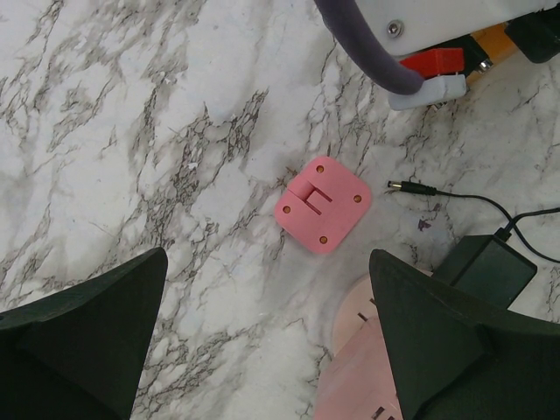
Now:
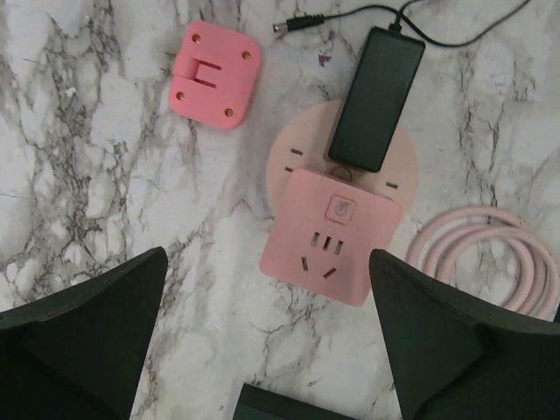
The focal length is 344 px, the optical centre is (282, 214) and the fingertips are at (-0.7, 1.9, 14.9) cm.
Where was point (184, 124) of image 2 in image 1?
[276, 230]
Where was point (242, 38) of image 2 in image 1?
[360, 183]
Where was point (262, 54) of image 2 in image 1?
[371, 201]
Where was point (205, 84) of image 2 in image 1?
[312, 208]
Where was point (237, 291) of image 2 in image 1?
[261, 405]
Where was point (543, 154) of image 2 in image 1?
out of view
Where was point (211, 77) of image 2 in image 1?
[320, 205]
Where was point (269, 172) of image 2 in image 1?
[342, 310]
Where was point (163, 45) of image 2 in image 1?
[286, 160]
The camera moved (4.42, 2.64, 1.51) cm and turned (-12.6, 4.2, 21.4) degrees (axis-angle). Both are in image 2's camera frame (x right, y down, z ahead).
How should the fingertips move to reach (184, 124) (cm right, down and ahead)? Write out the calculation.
Match in image 1: (276, 230)
Lens distortion: small
Corrected for the turn = (276, 230) rotated by (12.6, -4.2, -21.4) degrees = (243, 161)
Disparity in x = 243 − 184 = 59 px
Pixels from centre = 243 − 282 = -39 px
Depth = (focal length × move right − pixels from centre × move ahead) ÷ disparity = (344 × 4.42 − (-39) × 1.51) ÷ 59 = (1520.48 − (-58.89)) ÷ 59 = 1579.37 ÷ 59 = 26.8 cm
Right of the camera = (x − centre x) × depth ÷ focal length = (184 − 282) × 26.8 ÷ 344 = -7.6 cm
Down from the camera = (y − centre y) × depth ÷ focal length = (124 − 214) × 26.8 ÷ 344 = -7.0 cm
Offset = (right, down, depth) − fingertips = (-7.6, -7.0, 26.8) − (-0.7, 1.9, 14.9) = (-6.9, -8.9, 11.9) cm
Would closing now pinch that exact spot? no
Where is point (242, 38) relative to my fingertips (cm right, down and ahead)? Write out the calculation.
Match in image 1: (360, 183)
Lens distortion: small
Corrected for the turn = (360, 183) rotated by (12.6, -4.2, -21.4) degrees = (306, 83)
Disparity in x = 306 − 242 = 64 px
Pixels from centre = 306 − 282 = 24 px
Depth = (focal length × move right − pixels from centre × move ahead) ÷ disparity = (344 × 4.42 − 24 × 1.51) ÷ 64 = (1520.48 − 36.24) ÷ 64 = 1484.24 ÷ 64 = 23.2 cm
Right of the camera = (x − centre x) × depth ÷ focal length = (242 − 282) × 23.2 ÷ 344 = -2.7 cm
Down from the camera = (y − centre y) × depth ÷ focal length = (38 − 214) × 23.2 ÷ 344 = -11.9 cm
Offset = (right, down, depth) − fingertips = (-2.7, -11.9, 23.2) − (-0.7, 1.9, 14.9) = (-2.0, -13.8, 8.3) cm
Would closing now pinch that exact spot? no
